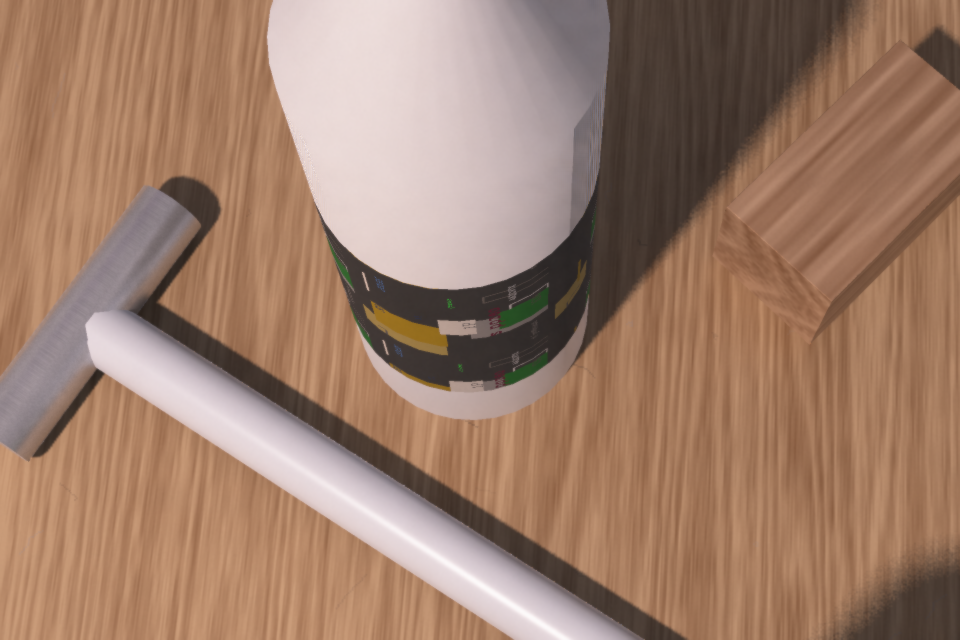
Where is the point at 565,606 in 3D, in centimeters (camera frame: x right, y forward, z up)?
(3.0, 60.9, -10.0)

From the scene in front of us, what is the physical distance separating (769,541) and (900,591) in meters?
0.05

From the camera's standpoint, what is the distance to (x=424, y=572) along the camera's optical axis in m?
0.62

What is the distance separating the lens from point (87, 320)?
0.65 metres

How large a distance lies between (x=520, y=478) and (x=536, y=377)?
4.4 cm

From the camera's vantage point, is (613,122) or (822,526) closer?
(822,526)

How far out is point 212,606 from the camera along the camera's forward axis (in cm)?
63.8

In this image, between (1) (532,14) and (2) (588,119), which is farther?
(2) (588,119)

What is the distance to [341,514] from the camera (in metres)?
0.62

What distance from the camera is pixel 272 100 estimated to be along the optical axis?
0.70 m

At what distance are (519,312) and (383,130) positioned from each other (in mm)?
133

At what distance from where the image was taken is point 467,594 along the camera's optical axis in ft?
2.02

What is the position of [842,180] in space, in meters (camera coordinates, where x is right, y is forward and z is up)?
(0.129, 0.622, 0.050)

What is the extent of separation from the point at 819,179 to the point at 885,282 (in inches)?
2.58

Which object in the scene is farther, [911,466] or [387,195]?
[911,466]

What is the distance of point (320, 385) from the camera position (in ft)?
2.17

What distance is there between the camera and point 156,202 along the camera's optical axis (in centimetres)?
65.8
